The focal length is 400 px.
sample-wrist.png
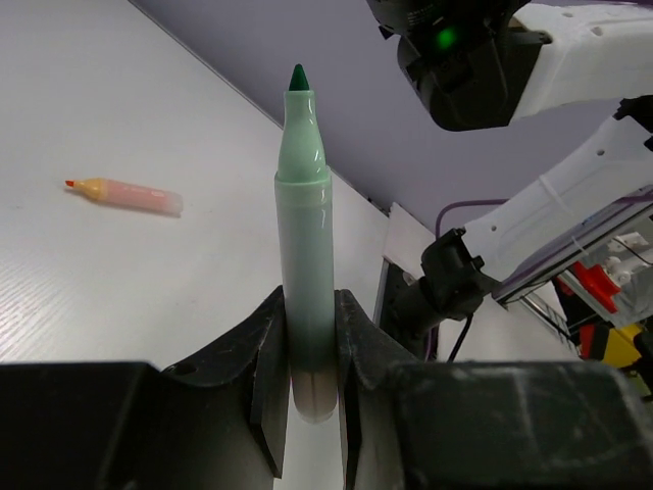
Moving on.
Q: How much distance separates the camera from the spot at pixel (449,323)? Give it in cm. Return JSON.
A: {"result_cm": 63.3}
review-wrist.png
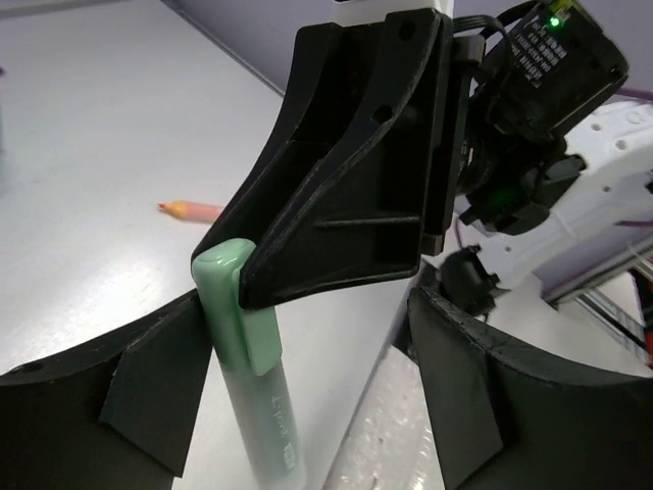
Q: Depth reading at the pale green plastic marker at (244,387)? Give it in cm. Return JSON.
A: {"result_cm": 14.2}
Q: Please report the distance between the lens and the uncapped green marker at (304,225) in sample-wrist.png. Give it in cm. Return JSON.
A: {"result_cm": 10.2}
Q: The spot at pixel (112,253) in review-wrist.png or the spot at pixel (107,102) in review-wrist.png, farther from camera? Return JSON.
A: {"result": "spot at pixel (107,102) in review-wrist.png"}
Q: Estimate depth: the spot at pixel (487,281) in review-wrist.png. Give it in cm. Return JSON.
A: {"result_cm": 50.2}
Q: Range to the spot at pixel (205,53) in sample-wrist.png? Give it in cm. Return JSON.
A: {"result_cm": 69.5}
